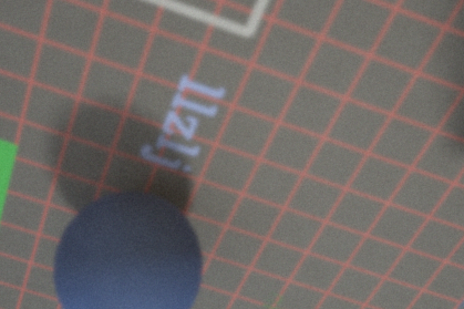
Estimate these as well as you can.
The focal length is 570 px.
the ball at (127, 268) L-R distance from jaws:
1.3cm left
